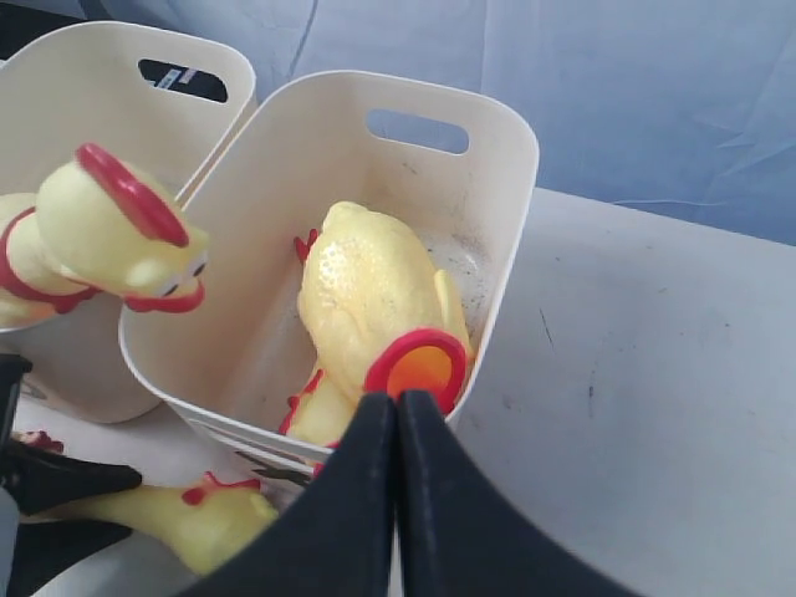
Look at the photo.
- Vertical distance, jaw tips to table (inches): 10.6
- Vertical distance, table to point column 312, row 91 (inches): 5.2
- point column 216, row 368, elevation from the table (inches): 1.6
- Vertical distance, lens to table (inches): 15.2
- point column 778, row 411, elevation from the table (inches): 0.0
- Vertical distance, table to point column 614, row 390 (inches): 0.0
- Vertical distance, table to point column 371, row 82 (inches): 5.4
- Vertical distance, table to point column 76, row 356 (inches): 4.2
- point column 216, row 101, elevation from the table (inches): 3.6
